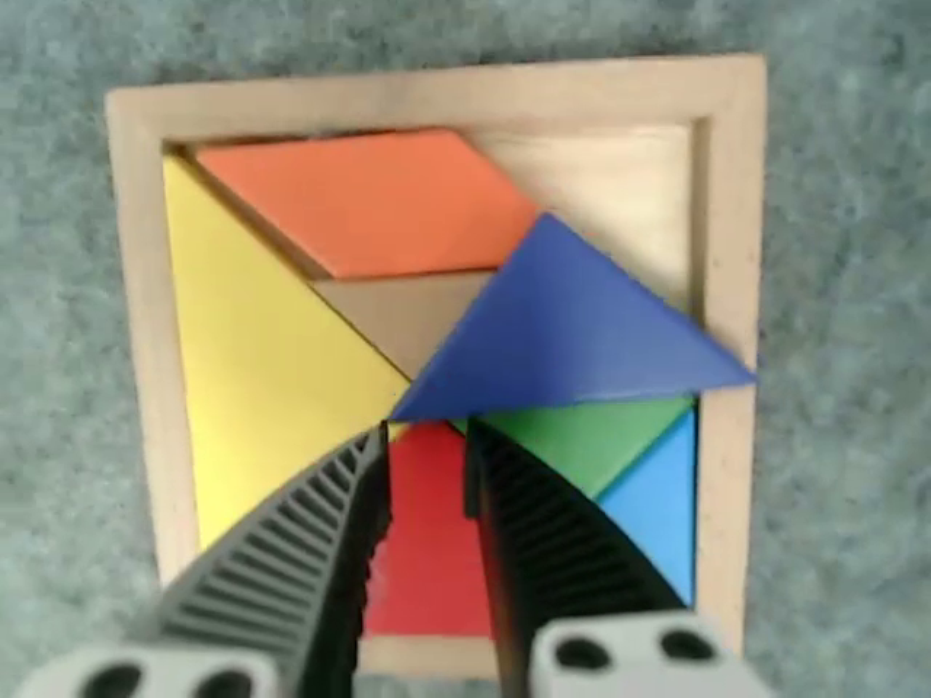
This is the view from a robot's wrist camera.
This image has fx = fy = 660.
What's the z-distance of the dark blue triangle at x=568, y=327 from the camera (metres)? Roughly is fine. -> Maybe 0.12 metres.
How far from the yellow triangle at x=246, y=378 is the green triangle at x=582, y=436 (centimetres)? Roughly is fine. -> Estimated: 7 centimetres.
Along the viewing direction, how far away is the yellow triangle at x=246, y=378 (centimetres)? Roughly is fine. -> It's 13 centimetres away.
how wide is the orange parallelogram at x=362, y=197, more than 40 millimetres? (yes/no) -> no
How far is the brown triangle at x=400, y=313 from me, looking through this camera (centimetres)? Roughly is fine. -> About 12 centimetres.
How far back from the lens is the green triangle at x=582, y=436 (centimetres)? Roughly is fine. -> Around 13 centimetres.
